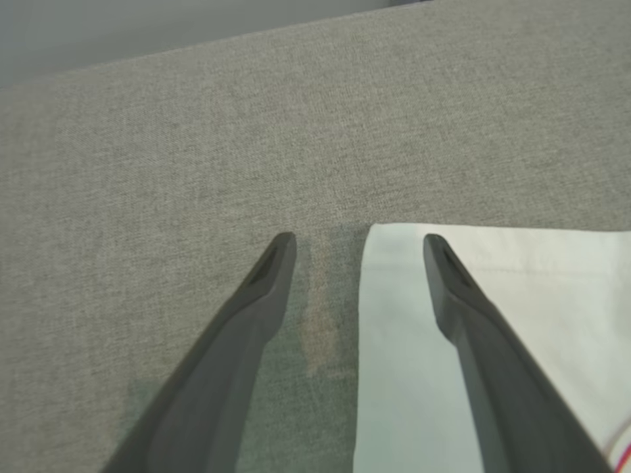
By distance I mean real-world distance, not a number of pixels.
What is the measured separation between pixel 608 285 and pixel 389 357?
93 millimetres

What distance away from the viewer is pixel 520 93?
0.136 m

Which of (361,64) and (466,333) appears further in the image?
(361,64)

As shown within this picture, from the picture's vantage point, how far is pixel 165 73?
6.17 inches

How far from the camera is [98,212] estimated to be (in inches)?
5.43

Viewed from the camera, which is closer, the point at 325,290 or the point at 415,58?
the point at 325,290

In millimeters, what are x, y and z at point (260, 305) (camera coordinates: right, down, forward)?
(-13, 17, 80)

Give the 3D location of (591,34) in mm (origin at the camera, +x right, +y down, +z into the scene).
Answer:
(144, -107, 145)

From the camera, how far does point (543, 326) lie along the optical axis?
115 mm

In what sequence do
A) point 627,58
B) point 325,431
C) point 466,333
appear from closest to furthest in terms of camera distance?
point 466,333 → point 325,431 → point 627,58

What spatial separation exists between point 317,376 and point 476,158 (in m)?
0.109

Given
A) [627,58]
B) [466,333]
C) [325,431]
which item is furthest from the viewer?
[627,58]

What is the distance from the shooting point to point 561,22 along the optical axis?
5.82 inches

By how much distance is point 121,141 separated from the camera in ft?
0.480

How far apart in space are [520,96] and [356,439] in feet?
0.527

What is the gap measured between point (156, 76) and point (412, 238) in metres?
0.142

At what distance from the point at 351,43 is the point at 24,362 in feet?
0.634

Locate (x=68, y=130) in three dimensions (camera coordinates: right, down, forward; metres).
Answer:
(-0.112, -0.048, 0.151)

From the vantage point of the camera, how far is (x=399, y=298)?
4.74 inches

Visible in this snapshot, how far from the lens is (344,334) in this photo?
12.0 cm

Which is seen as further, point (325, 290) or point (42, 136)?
point (42, 136)

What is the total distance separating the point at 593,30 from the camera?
0.145m

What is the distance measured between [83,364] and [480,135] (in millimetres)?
183
